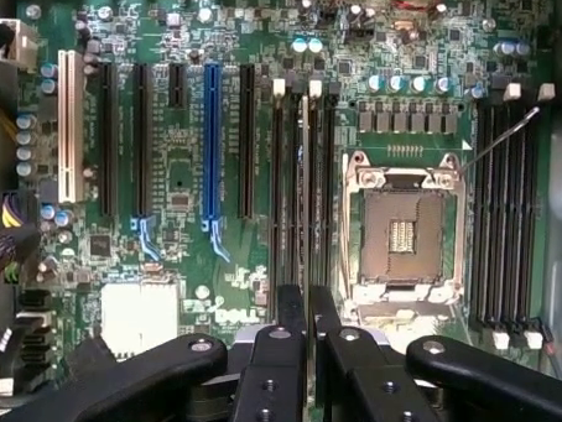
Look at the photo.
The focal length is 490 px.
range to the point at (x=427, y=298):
12 inches
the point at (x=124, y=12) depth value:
11 inches
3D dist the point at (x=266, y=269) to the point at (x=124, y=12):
7 inches
